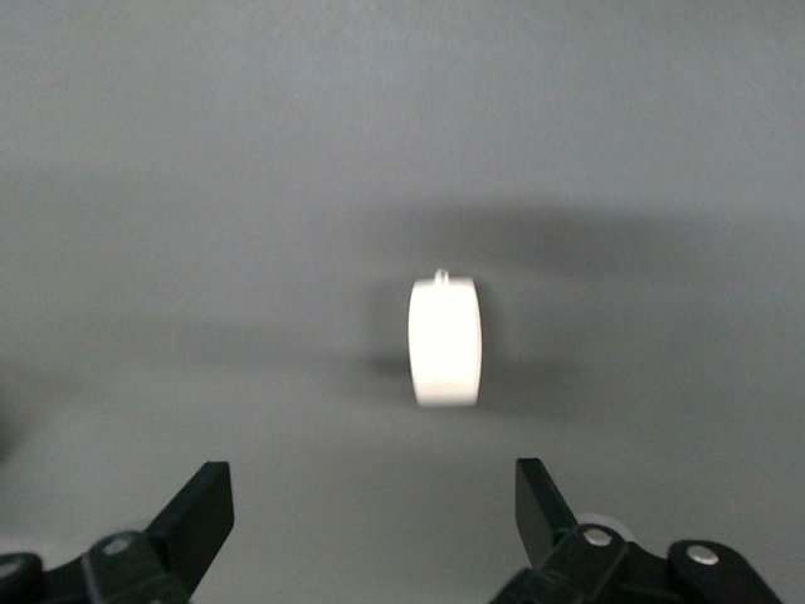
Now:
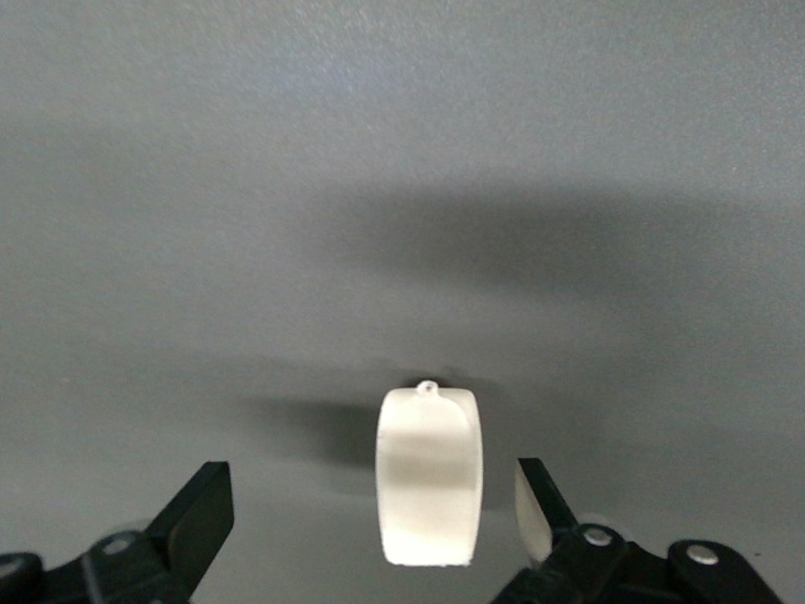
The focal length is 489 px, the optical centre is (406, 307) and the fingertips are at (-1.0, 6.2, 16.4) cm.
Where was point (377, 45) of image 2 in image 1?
[383, 51]
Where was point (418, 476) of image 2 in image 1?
[437, 345]
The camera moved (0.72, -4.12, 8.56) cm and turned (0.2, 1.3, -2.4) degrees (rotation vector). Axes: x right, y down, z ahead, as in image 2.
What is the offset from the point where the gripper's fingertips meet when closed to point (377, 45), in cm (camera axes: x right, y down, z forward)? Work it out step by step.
In image 1: (383, 51)
Lens distortion: small
With the camera's turn undone = (383, 51) rotated by (-0.2, -1.3, 2.4) degrees = (383, 52)
Shift in y = 52 − 45 = 7 px, too small to triangulate
Depth by eye ≈ 14.9 cm
Right of the camera = (x − centre x) × depth / focal length = (377 − 406) × 14.9 / 489 = -0.9 cm
Down from the camera = (y − centre y) × depth / focal length = (45 − 307) × 14.9 / 489 = -8.0 cm
From the fingertips = (right, down, depth) − fingertips = (-0.9, -8.0, 14.9) − (-1.0, 6.2, 16.4) = (0.1, -14.2, -1.5) cm
Between the fingers? no
